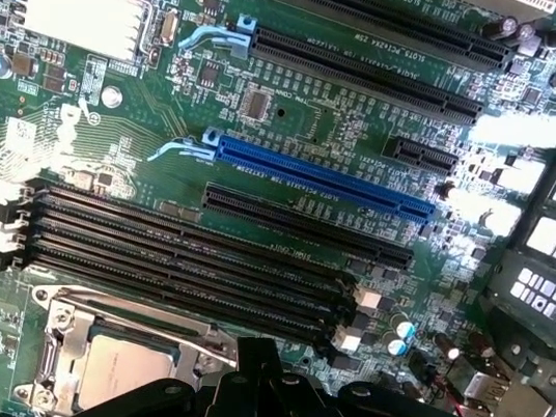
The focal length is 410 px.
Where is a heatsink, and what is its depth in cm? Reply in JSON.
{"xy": [101, 21], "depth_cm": 14.5}
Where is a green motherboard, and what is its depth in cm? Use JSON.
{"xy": [82, 117], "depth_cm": 16.2}
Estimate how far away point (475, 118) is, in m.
0.149
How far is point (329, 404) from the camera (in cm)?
10.2
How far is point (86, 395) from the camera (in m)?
0.192
